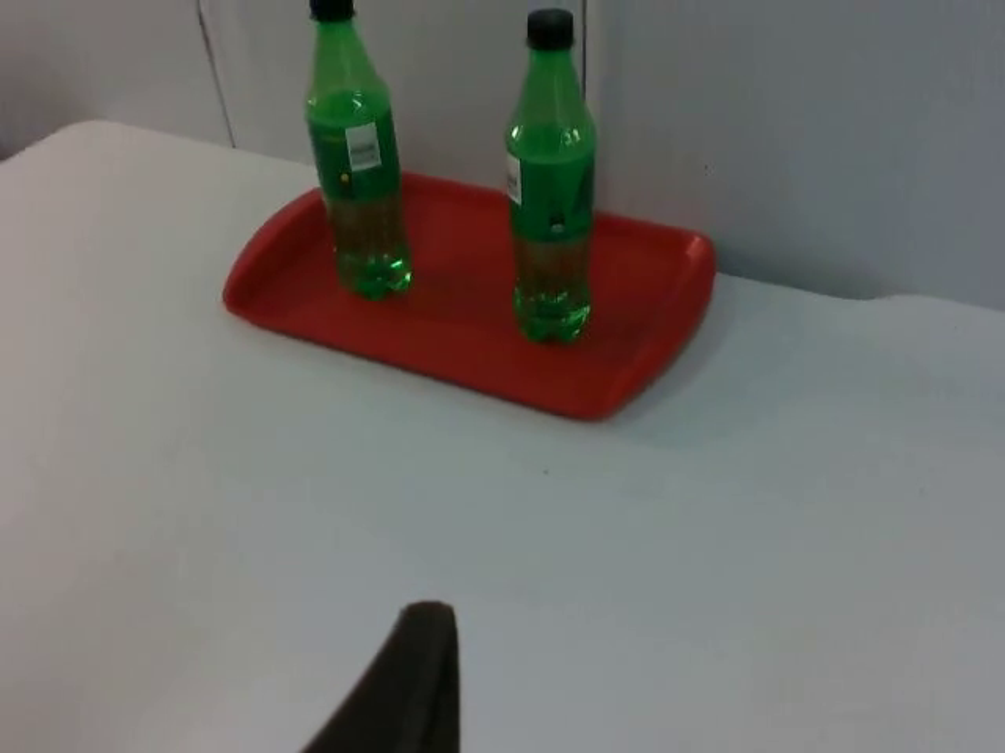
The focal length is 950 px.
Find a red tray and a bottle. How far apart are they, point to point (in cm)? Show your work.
Red tray: at (451, 330), depth ≈ 75.7 cm
Bottle: at (350, 124), depth ≈ 68.8 cm
Offset in the image plane ≈ 15.7 cm
Depth offset = 75.7 - 68.8 = 6.9 cm
Straight-line distance = sqrt(offset in the image plane^2 + depth offset^2) = sqrt(15.7^2 + 6.9^2) = 17.1 cm
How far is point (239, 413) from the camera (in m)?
0.695
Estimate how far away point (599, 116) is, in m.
0.798
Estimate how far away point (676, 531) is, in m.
0.595
